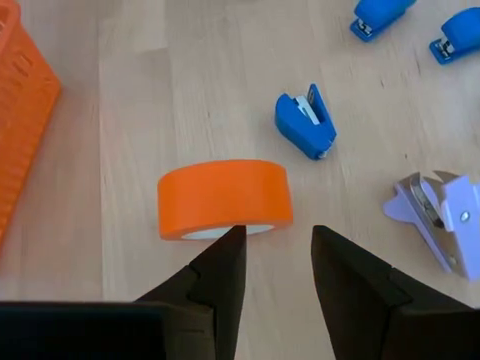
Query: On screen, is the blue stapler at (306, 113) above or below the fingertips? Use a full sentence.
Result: The blue stapler at (306, 113) appears above the fingertips in the photo.
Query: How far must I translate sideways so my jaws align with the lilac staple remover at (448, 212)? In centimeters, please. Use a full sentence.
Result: The left-right offset of the lilac staple remover at (448, 212) with respect to the end effector is 7.5 cm to the right.
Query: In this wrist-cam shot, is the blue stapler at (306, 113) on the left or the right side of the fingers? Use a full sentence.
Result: From the hand's current position, the blue stapler at (306, 113) is to the right.
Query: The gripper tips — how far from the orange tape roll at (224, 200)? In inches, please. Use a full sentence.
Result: From the end effector fingertips to the orange tape roll at (224, 200) it is 1.1 in.
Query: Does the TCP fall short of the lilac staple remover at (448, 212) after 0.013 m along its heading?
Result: yes
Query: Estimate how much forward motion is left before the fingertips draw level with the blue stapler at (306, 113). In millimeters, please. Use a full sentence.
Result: The approach-axis offset between the TCP and the blue stapler at (306, 113) is 83 mm.
